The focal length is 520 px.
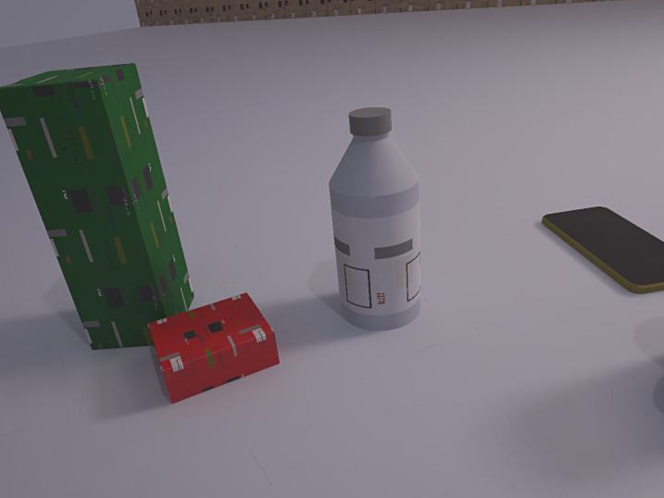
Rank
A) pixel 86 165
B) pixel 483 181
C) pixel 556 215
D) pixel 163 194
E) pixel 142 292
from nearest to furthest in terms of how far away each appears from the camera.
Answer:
1. pixel 86 165
2. pixel 142 292
3. pixel 163 194
4. pixel 556 215
5. pixel 483 181

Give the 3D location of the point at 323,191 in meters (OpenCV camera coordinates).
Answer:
(-0.011, -0.078, 0.702)

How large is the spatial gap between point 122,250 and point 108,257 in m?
0.013

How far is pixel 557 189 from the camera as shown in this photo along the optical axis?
0.636 meters

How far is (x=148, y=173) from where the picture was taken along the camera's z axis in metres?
0.400

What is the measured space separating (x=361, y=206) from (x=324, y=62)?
153.5 cm

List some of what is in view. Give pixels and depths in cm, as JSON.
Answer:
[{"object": "bottle", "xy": [376, 227], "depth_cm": 37.3}, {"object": "box", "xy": [101, 197], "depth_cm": 36.5}, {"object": "phone", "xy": [624, 250], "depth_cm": 47.6}]

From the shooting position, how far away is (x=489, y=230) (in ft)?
1.822

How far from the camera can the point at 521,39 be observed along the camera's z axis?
1847mm

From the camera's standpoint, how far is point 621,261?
18.10 inches

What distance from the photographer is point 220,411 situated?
1.154 feet

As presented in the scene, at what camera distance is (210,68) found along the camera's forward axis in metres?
1.915

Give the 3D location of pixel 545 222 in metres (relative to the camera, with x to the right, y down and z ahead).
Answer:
(0.224, -0.028, 0.546)

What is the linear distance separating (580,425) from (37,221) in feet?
2.230

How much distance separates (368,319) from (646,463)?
202 millimetres

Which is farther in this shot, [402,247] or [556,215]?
[556,215]

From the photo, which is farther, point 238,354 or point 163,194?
point 163,194

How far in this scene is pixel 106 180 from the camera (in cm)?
35.9
